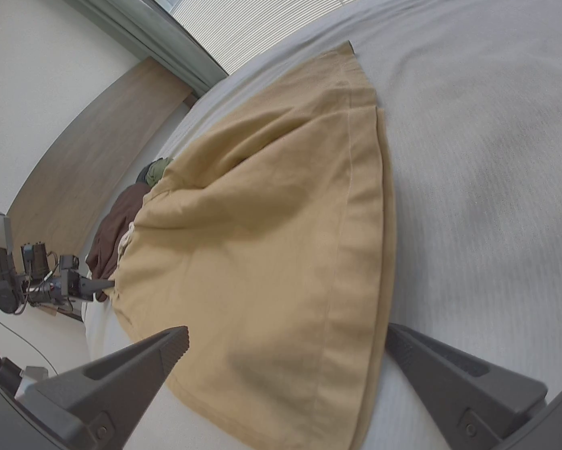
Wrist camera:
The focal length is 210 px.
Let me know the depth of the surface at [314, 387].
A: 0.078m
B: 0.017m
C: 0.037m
A
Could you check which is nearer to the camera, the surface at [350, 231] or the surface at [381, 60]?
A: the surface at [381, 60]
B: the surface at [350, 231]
B
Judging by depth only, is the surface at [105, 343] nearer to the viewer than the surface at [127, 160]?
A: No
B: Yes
B
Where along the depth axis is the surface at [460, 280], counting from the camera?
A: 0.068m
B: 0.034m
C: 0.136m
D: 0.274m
A
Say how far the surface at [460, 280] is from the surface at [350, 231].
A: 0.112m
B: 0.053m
B
